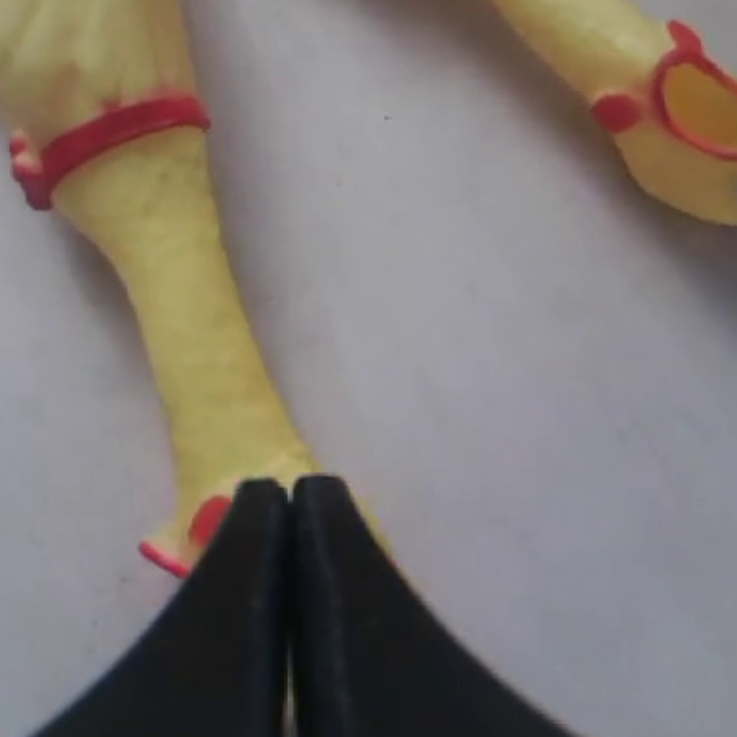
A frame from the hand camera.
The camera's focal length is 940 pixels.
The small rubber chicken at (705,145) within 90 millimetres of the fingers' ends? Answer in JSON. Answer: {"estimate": false}
